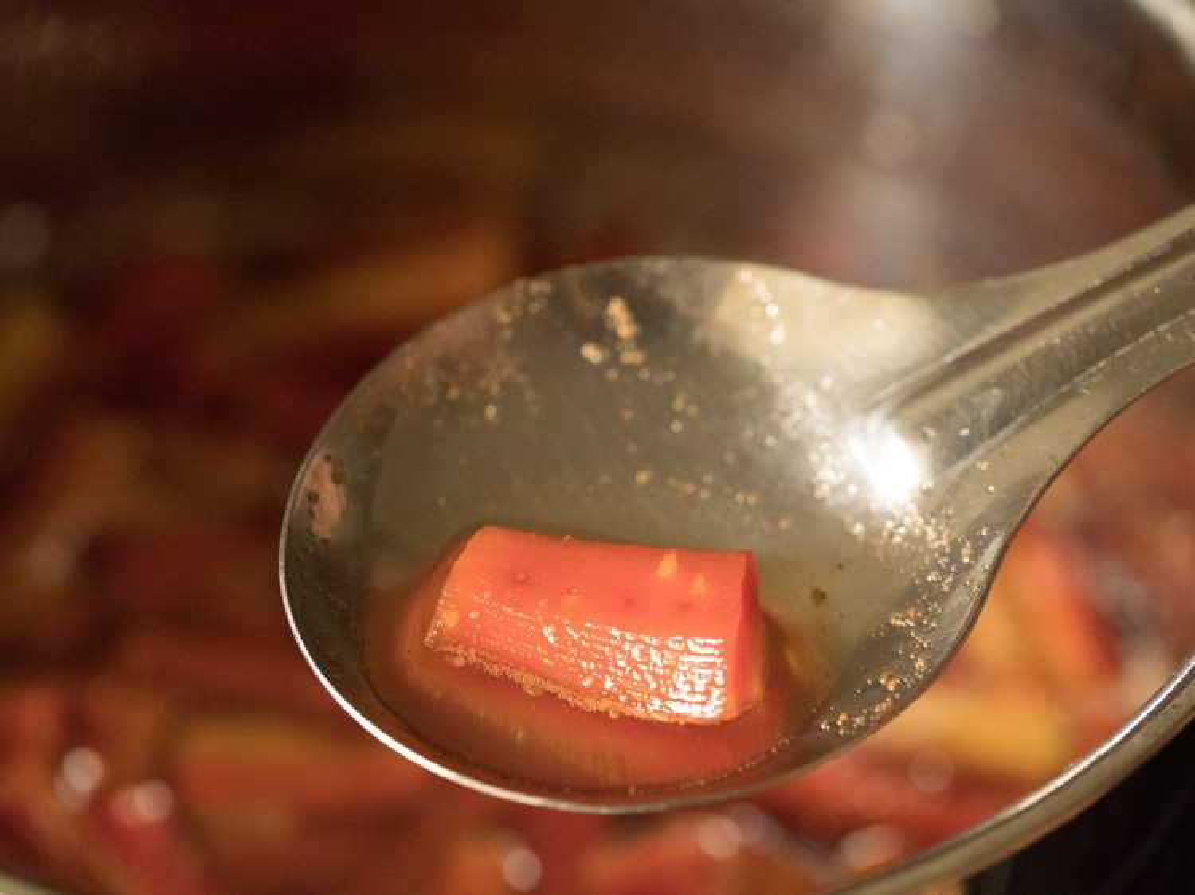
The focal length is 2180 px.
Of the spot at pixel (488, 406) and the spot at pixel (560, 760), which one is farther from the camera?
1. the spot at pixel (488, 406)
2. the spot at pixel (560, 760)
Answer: 1.
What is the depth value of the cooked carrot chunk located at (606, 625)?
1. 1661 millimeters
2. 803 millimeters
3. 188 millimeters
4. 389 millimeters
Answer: 3.
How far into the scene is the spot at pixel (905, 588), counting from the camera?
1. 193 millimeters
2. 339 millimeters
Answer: 1.
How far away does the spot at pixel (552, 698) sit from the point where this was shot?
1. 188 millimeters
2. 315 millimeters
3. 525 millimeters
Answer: 1.
